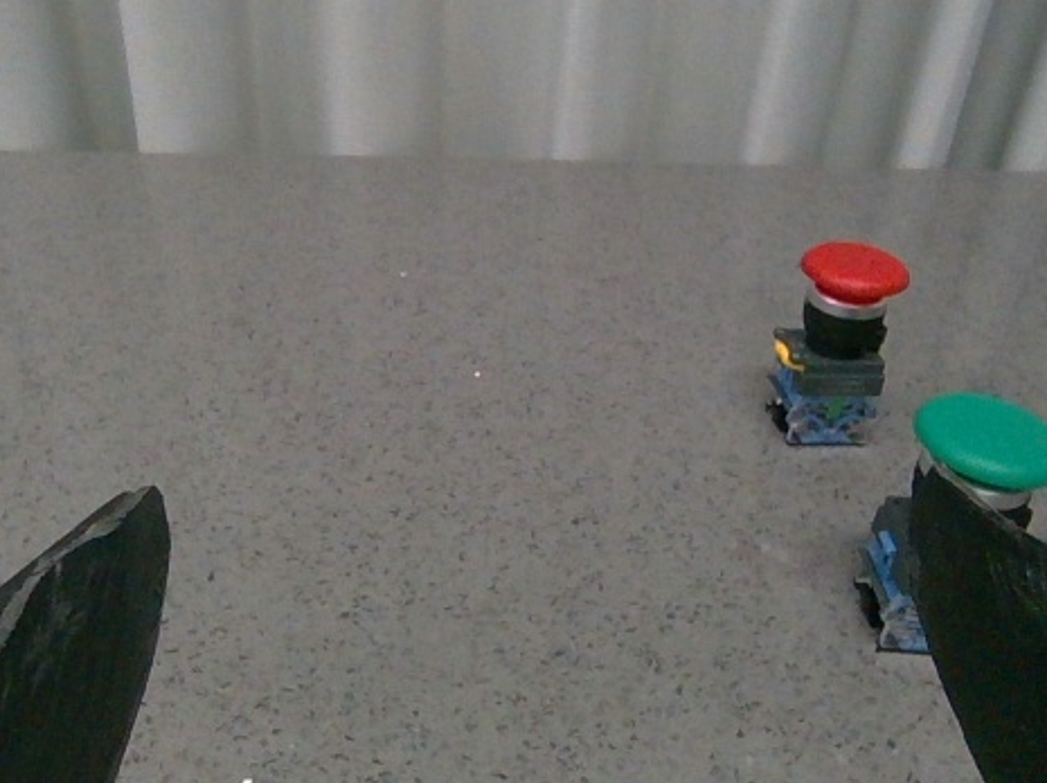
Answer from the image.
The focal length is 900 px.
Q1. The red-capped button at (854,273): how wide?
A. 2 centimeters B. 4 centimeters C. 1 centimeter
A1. B

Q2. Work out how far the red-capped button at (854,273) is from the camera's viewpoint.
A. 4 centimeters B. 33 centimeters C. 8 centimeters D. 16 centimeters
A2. B

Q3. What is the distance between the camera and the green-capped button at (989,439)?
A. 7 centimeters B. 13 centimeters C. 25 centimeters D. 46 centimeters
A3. C

